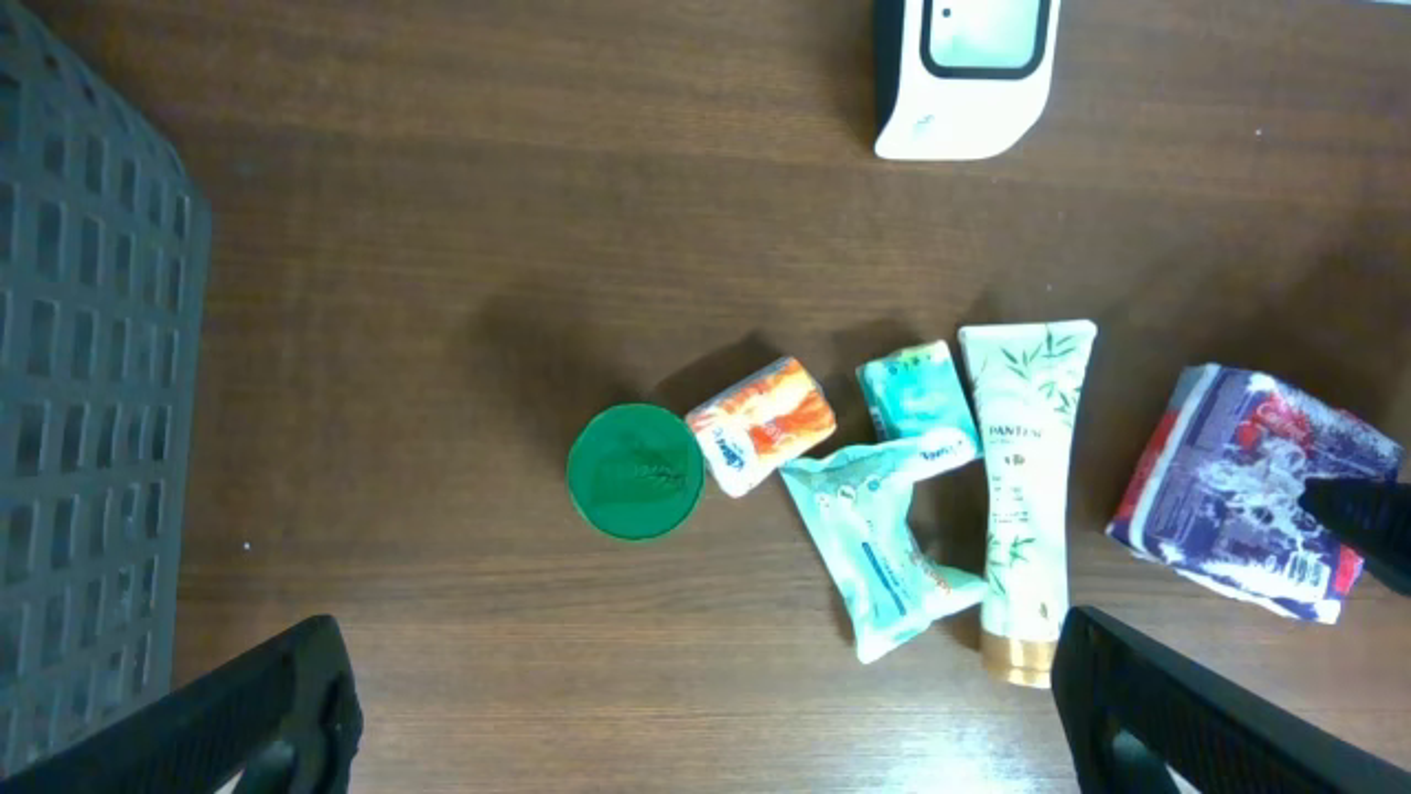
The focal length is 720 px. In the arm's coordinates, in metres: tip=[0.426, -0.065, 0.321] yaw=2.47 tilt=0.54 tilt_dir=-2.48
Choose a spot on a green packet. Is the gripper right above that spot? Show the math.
Green packet: pixel (849, 488)
Going straight down, the gripper lands at: (634, 503)
Error right in the picture ≈ 0.121 m
Error up in the picture ≈ 0.005 m
Picture right, in the arm's axes = (cos(yaw), sin(yaw)) = (cos(2.47), sin(2.47)) = (-0.783, 0.622)
Picture up, in the arm's axes = (-sin(yaw), cos(yaw)) = (-0.622, -0.783)
Move = error right * picture right + error up * picture up = 0.121 * (-0.783, 0.622) + 0.005 * (-0.622, -0.783) = (-0.098, 0.071) m
Target = tip + move = (0.426, -0.065) + (-0.098, 0.071) = (0.328, 0.006) m
Length of the move = sqrt((-0.098)^2 + 0.071^2) = 0.121 m
Lined up (within 0.02 m)? 0.121 >= 0.02, so no
